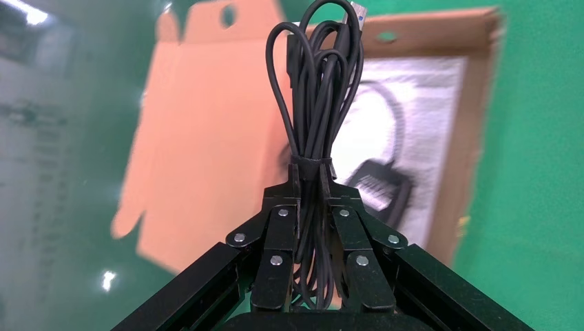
1. Which one is closer to the lens, the point at x=3, y=205 or the point at x=514, y=65, in this image?
point at x=514, y=65
2. Determine the distance from the point at x=409, y=44 to the mouse at x=378, y=185. In centimetres, please. Just the number.
12.8
3. what depth is the point at x=317, y=161 at
In centimetres, please. Just the number.
15.6
4. Please tell me the depth of the mouse at x=378, y=185 as seen from the camera. In centimetres, please. Just the number.
27.7
5. Estimate depth: the point at x=167, y=123. In centimetres, please. Just the number.
39.8
